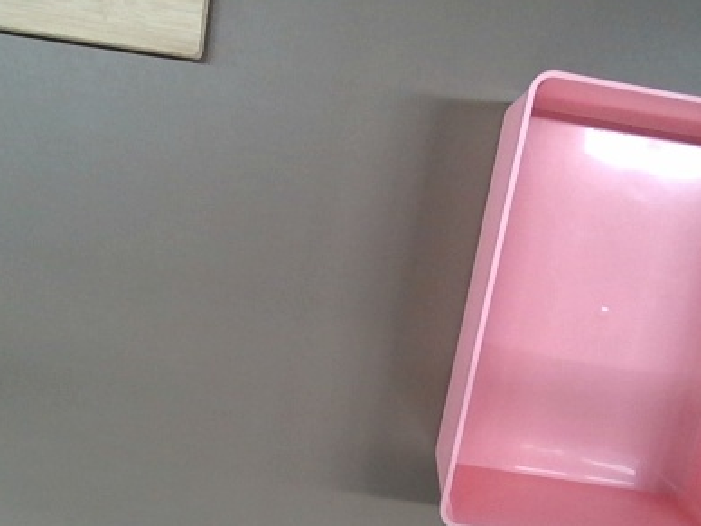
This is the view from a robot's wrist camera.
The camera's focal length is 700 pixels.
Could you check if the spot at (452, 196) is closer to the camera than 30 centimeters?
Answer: Nope.
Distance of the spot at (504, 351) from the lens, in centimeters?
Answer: 57.8
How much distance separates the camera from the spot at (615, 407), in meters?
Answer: 0.588
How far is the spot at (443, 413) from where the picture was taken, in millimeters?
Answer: 587
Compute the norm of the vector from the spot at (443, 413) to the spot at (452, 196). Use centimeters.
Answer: 18.1
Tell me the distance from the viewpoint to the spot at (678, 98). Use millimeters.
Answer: 462
